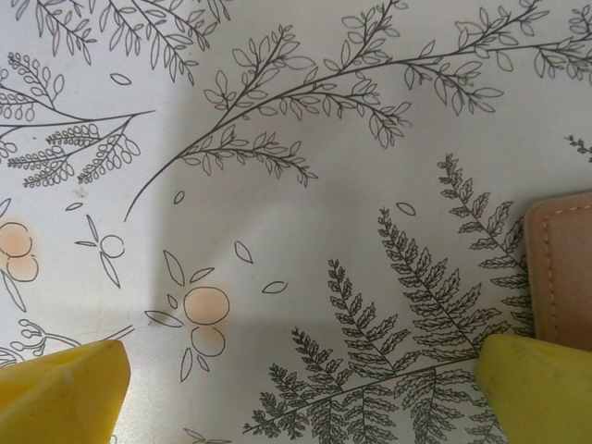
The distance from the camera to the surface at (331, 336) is 9.5 centimetres.
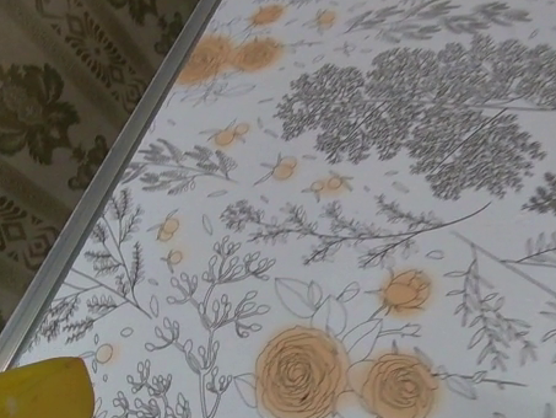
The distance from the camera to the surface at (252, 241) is 23.9 centimetres.
